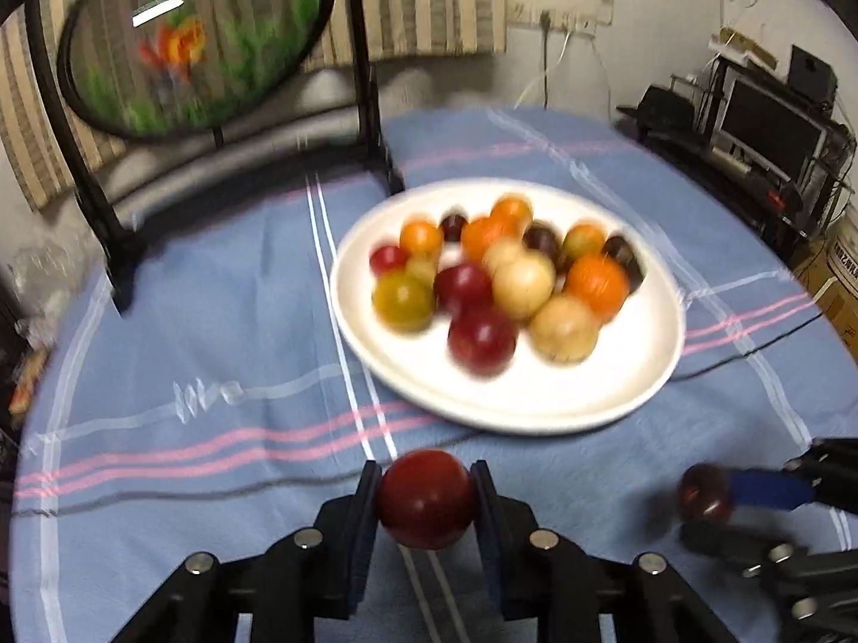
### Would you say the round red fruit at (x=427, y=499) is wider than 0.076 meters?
No

